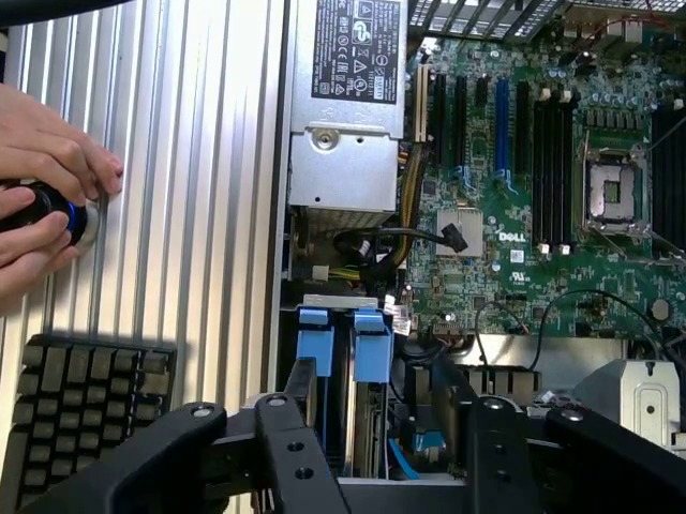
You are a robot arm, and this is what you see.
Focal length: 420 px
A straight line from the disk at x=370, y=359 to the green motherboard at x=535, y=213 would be 25.3 centimetres long.
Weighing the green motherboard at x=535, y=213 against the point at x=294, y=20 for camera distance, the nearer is the point at x=294, y=20.
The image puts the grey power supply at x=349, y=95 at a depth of 24.7 centimetres.
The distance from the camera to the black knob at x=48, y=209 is 34.0 centimetres.
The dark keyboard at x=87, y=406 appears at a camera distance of 35.5 centimetres.
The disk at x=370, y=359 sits 24.8 centimetres from the camera.
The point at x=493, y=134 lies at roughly 40.8 centimetres from the camera.
